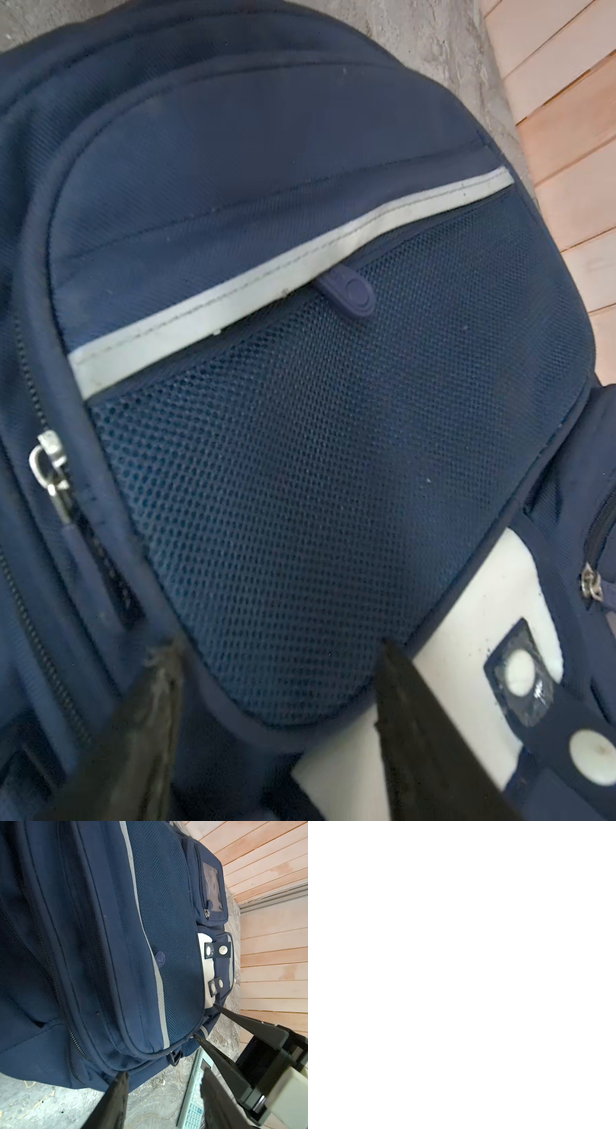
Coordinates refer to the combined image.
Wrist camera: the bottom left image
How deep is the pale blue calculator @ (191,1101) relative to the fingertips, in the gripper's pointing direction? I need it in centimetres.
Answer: 16.9 cm.
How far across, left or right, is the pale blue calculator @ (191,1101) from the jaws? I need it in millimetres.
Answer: 64 mm right.
